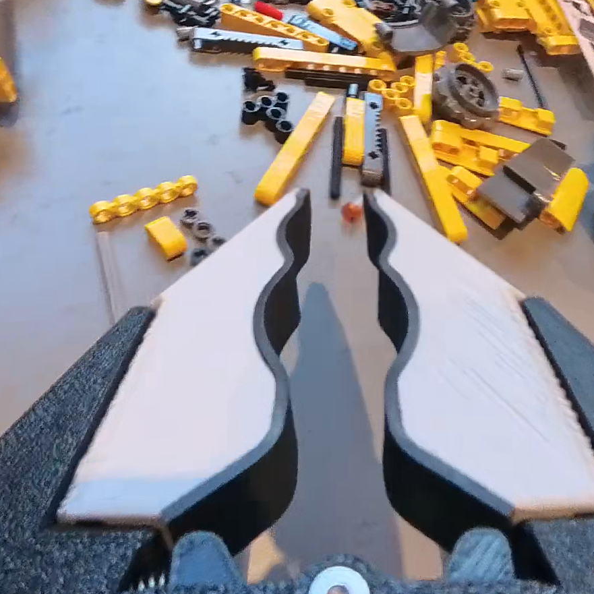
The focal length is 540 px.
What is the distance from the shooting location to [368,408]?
7.20 inches

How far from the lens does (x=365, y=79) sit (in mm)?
259

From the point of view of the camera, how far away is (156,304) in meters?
0.10

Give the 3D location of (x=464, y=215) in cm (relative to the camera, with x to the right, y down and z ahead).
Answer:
(7.5, -3.7, 23.1)

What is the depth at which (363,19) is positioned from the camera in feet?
0.91

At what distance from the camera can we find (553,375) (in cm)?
8.0

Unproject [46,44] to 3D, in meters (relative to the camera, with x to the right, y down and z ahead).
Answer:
(-0.108, -0.111, 0.239)

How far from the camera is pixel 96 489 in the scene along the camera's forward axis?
0.230 ft

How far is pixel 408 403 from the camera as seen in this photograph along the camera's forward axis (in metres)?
0.08

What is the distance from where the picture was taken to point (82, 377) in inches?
3.35

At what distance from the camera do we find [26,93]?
0.22 m

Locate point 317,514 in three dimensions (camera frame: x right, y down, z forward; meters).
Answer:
(0.007, 0.063, 0.165)
